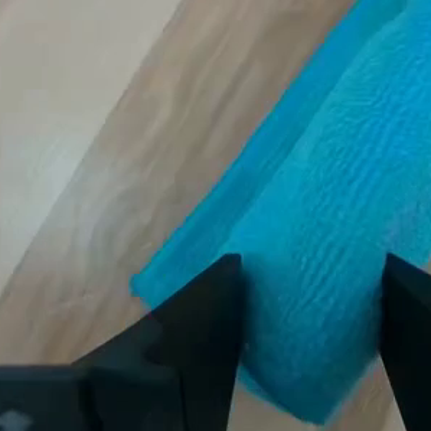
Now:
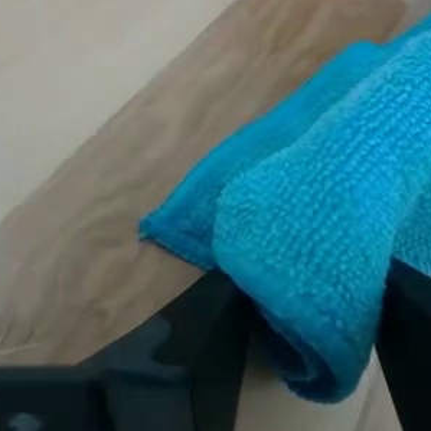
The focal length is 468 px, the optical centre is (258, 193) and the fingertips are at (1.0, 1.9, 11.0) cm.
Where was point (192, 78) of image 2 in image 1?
[178, 50]
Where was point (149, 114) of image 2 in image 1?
[142, 97]
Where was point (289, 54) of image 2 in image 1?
out of view
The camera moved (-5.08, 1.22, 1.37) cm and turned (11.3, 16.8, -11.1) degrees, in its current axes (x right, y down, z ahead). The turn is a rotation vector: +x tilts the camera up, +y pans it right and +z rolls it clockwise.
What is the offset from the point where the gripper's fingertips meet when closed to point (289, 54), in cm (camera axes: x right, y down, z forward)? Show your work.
Same point in image 1: out of view, so can't triangulate
Estimated depth: about 13.7 cm
Right of the camera = (x - centre x) * depth / focal length = (289 - 258) * 13.7 / 468 = 0.9 cm
Down from the camera = (y - centre y) * depth / focal length = (54 - 193) * 13.7 / 468 = -4.1 cm
Offset = (right, down, depth) - fingertips = (0.9, -4.1, 13.7) - (1.0, 1.9, 11.0) = (-0.1, -6.0, 2.7) cm
Would the fingertips close on that exact spot? no
